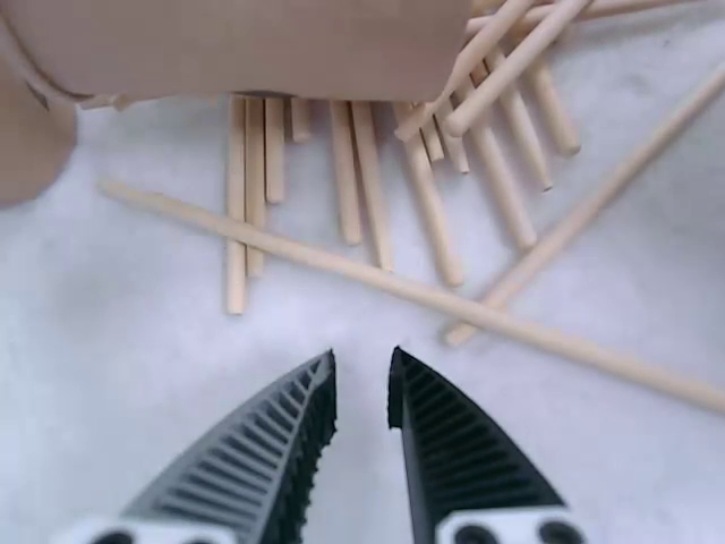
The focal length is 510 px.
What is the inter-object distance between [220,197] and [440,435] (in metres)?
0.120

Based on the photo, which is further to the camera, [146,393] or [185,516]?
[146,393]

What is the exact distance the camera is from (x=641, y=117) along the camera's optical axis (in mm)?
171

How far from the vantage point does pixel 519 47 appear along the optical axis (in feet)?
0.534

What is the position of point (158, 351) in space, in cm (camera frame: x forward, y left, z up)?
(18.2, 6.8, -3.0)

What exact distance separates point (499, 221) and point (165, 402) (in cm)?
13.1

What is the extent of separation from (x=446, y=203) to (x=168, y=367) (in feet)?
0.371

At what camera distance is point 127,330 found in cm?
18.4

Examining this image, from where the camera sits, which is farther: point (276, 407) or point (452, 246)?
point (452, 246)

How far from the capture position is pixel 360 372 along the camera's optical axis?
0.570ft

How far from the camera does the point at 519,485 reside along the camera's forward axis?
0.089 metres

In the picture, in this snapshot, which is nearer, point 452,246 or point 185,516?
point 185,516

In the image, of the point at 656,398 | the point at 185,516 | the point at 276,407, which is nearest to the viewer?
the point at 185,516

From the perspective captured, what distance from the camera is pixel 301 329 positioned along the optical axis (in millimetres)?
178

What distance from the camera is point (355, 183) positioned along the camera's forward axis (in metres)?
0.180

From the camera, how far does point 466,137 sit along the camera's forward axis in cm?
17.9

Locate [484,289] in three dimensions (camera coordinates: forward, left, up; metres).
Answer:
(0.173, -0.045, -0.008)

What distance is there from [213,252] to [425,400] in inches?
3.91

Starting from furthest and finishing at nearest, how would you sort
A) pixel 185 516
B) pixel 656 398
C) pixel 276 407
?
1. pixel 656 398
2. pixel 276 407
3. pixel 185 516

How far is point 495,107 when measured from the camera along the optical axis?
0.583 ft

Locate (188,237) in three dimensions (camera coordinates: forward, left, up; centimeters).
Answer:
(18.5, 5.8, 1.0)

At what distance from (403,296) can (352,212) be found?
0.112 ft

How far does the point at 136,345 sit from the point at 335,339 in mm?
71
